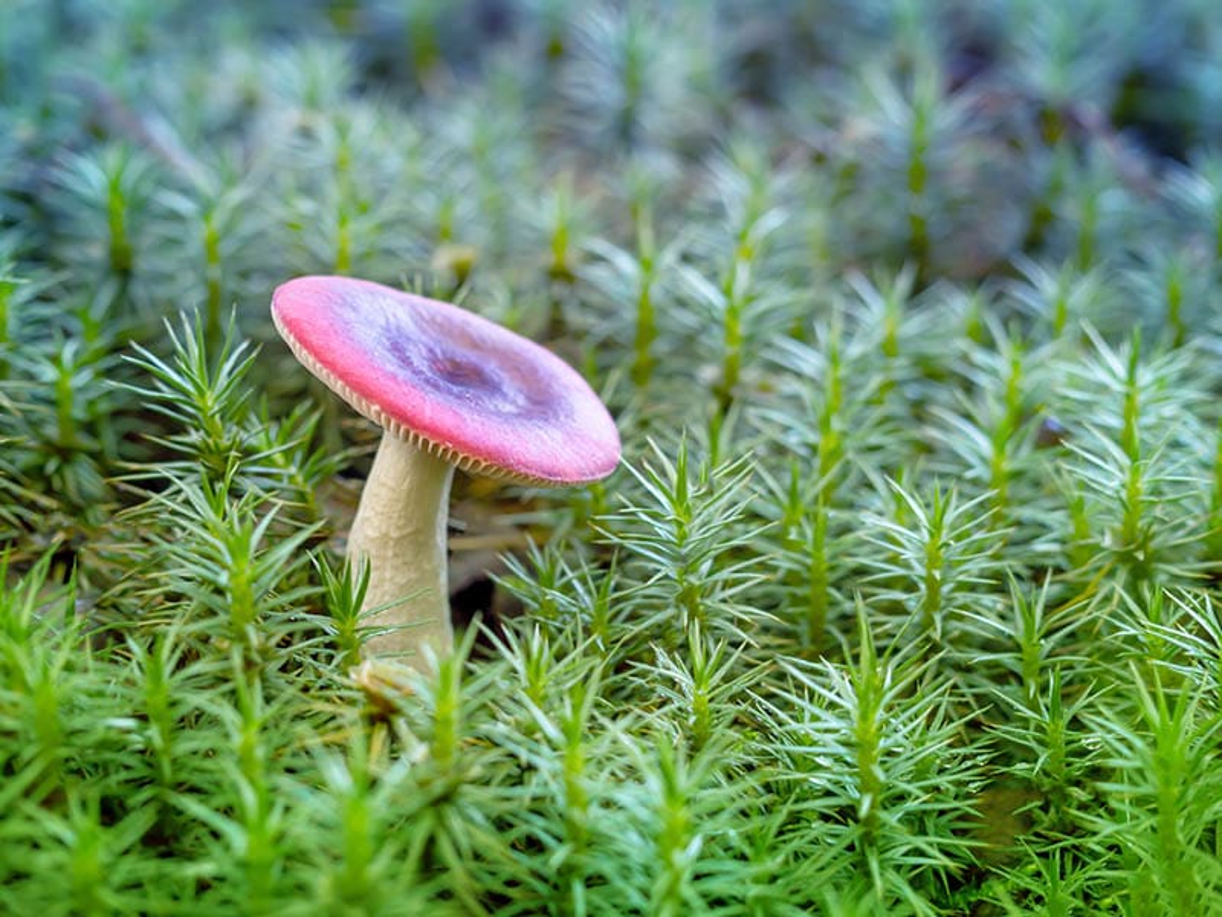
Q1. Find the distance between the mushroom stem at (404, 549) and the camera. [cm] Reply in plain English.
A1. The mushroom stem at (404, 549) lies at roughly 18.6 centimeters from the camera.

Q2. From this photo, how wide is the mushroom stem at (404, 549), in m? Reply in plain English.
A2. In reality, the mushroom stem at (404, 549) is 0.011 meters wide.

